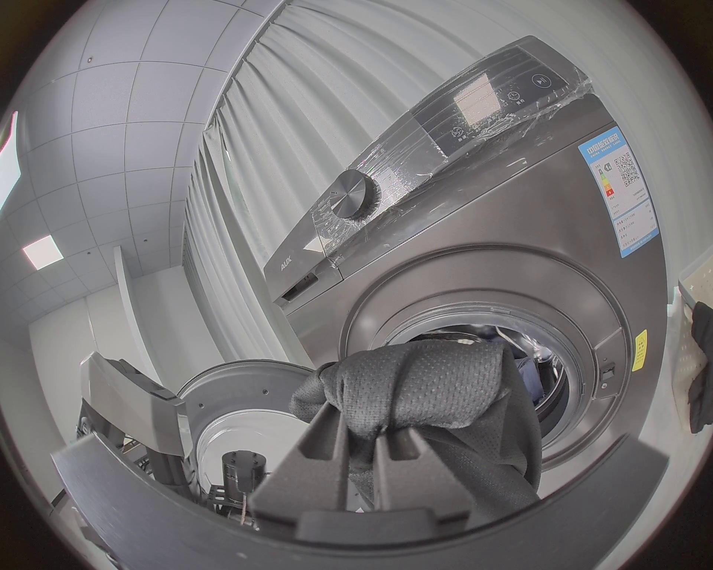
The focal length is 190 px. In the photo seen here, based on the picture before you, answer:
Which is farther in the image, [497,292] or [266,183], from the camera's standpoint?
[266,183]

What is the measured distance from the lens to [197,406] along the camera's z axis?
0.244 meters

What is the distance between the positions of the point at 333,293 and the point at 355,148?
78.5cm

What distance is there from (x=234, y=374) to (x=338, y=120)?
1070 mm

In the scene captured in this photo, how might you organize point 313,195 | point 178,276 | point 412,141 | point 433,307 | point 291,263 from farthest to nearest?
point 178,276
point 313,195
point 291,263
point 433,307
point 412,141

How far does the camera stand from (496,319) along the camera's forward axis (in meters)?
0.178

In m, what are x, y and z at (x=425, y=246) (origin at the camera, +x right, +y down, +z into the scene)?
(0.073, -0.041, 0.197)

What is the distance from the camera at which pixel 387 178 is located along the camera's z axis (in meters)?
0.192

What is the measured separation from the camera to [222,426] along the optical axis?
246 mm

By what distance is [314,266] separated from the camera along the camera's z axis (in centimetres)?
28.8

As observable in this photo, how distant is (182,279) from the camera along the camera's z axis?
2.958 meters

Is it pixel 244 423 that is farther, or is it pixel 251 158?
pixel 251 158

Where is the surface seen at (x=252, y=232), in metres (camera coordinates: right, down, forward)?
(-0.774, -0.390, 1.298)

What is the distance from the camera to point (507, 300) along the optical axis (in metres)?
0.173

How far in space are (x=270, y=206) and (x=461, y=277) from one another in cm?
126.8

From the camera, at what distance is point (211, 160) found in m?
1.404

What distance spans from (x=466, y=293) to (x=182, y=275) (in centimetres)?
448.5
